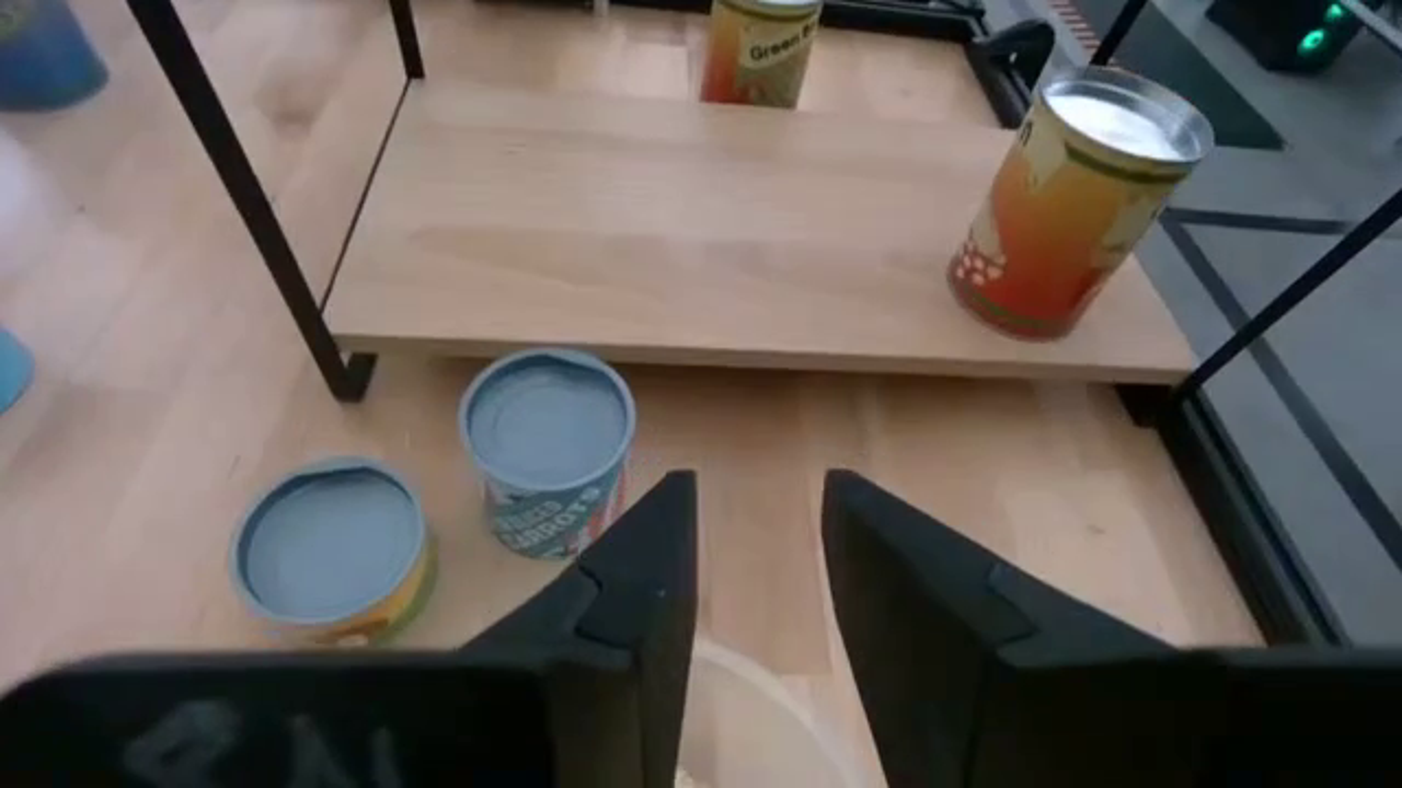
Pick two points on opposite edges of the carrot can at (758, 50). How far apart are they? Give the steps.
True size ≈ 6.0 cm
Edge pixels: (709, 47), (807, 54)
Apparent size = sqrt((807 - 709)^2 + (54 - 47)^2) = 98 px
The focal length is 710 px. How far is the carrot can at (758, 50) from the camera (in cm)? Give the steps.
Distance from the camera = focal length * true size / apparent size = 710 * 6.0 / 98 = 43.5 cm
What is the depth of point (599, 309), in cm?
31.3
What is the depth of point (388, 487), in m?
0.27
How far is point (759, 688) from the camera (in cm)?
22.7
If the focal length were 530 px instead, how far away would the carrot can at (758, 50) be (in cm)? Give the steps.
Distance from the camera = focal length * true size / apparent size = 530 * 6.0 / 98 = 32.4 cm
